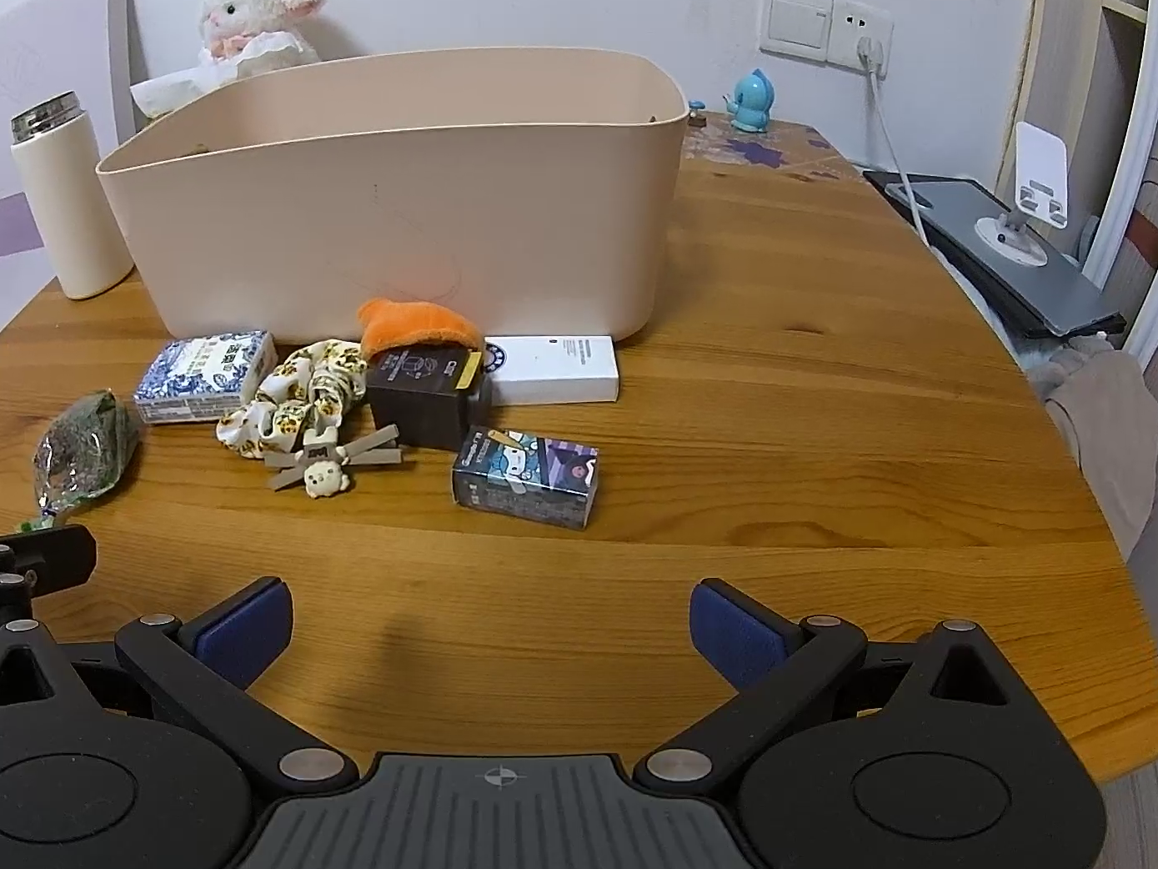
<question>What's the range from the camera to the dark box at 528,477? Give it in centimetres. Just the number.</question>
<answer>20.7</answer>
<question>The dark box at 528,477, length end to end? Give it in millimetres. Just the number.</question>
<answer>48</answer>
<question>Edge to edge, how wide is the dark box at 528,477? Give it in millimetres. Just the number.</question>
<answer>28</answer>
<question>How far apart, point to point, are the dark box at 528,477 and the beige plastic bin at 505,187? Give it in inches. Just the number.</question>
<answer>4.3</answer>
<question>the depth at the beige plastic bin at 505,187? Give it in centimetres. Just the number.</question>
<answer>22.1</answer>
